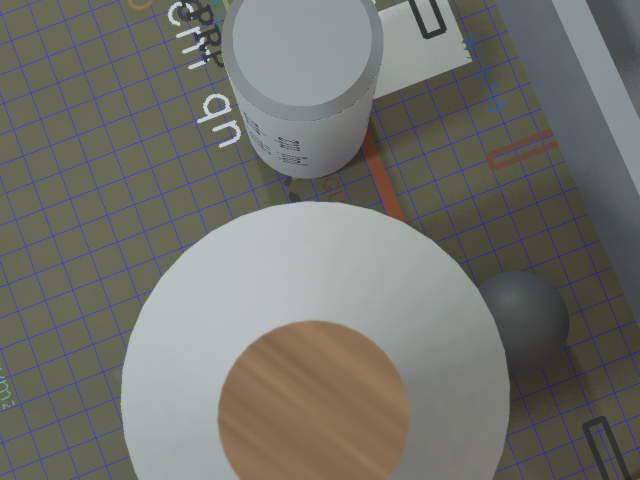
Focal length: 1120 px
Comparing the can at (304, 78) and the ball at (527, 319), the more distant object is the ball.
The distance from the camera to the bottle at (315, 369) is 176 millimeters.
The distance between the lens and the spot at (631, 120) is 419 millimeters.
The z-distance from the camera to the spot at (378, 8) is 500 millimeters.
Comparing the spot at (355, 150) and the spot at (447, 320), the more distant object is the spot at (355, 150).
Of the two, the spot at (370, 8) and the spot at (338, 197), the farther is the spot at (338, 197).
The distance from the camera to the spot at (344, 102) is 362 millimeters.
